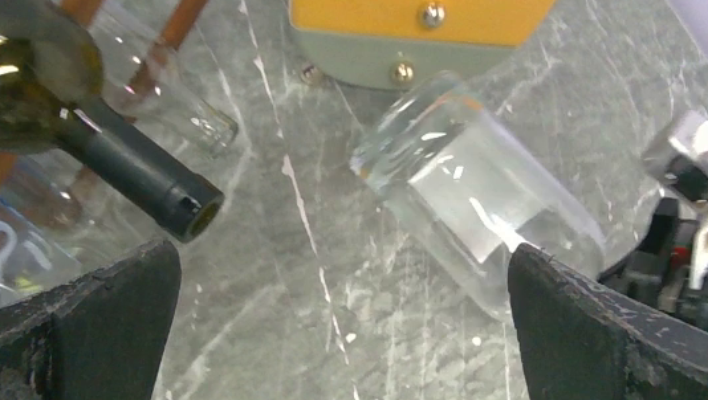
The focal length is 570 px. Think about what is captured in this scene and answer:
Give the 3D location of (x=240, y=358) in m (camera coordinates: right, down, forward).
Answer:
(-0.087, 0.122, 0.448)

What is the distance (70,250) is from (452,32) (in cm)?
36.6

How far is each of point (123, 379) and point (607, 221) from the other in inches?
22.42

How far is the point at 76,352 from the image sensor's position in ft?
0.312

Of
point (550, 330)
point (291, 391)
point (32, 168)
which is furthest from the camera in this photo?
point (291, 391)

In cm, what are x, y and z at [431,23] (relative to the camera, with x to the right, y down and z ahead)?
(6.5, -14.8, 47.3)

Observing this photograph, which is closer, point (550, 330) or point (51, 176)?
point (550, 330)

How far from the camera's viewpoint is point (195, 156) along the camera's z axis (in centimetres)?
51.3

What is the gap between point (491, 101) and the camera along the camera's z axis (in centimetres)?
62.6

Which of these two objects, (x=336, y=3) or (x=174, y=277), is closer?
(x=174, y=277)

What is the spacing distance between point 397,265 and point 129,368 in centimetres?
40.6

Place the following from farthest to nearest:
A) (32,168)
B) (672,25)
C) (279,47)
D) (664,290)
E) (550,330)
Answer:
(672,25)
(279,47)
(32,168)
(664,290)
(550,330)

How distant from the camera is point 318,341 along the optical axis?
0.467m

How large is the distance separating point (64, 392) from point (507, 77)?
62.4 cm

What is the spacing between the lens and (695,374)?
68 millimetres

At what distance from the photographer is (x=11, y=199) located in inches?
14.27

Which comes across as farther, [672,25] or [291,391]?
[672,25]

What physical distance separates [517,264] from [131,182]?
17.7cm

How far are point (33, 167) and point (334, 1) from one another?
0.252m

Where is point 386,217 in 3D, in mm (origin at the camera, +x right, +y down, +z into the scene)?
(31, 16, 531)

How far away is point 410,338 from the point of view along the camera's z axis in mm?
486

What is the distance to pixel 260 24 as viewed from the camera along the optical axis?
59.8cm

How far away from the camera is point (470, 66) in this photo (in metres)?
0.553
